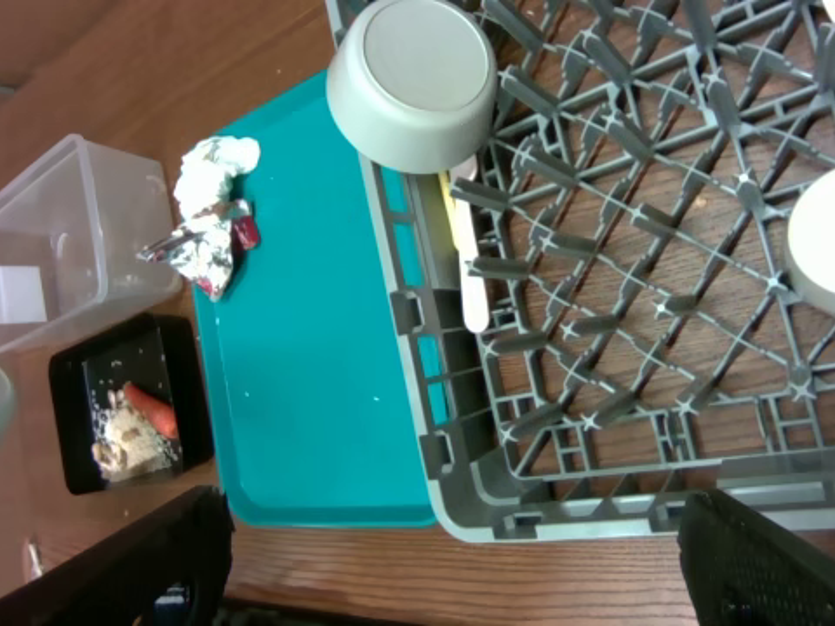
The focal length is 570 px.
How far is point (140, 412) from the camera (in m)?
0.687
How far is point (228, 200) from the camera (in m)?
0.598
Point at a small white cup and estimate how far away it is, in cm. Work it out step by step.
Pixel: (414, 68)
Opposite edges: (327, 86), (494, 86)
Size in the image = 494 - 327 = 167 px
Actual size ≈ 10.8 cm
Depth = focal length · actual size / size in the image = 570 · 10.8 / 167 = 36.9 cm
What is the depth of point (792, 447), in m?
0.332
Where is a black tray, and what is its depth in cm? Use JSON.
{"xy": [140, 353], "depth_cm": 70.1}
